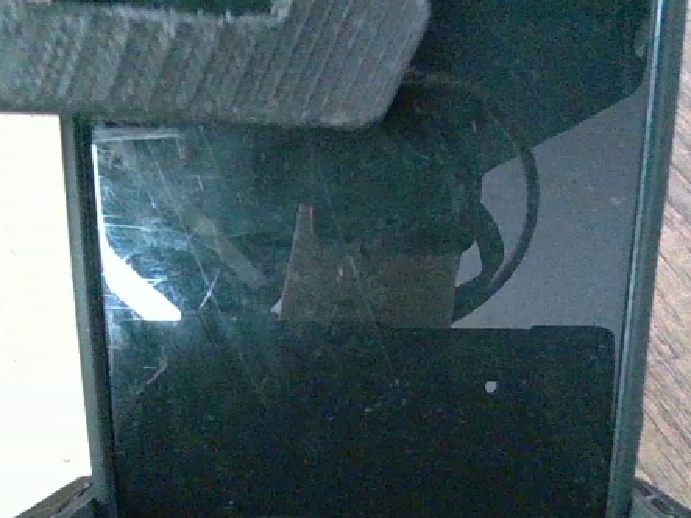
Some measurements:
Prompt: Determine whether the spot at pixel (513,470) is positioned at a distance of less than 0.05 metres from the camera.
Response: no

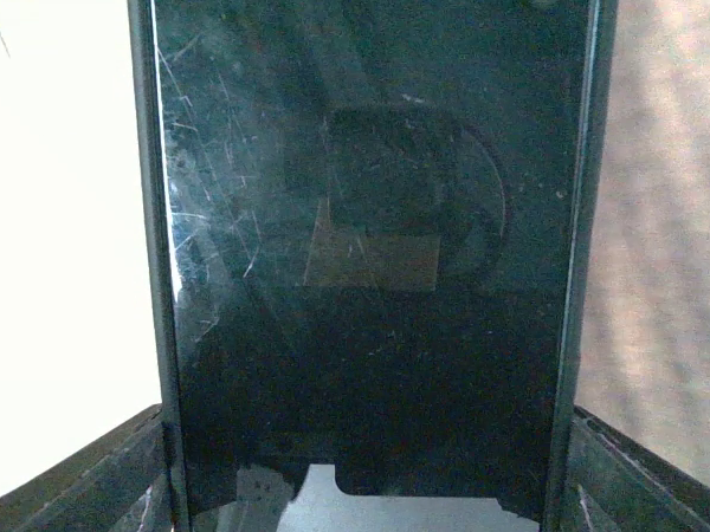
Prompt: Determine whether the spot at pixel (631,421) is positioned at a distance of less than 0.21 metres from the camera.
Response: yes

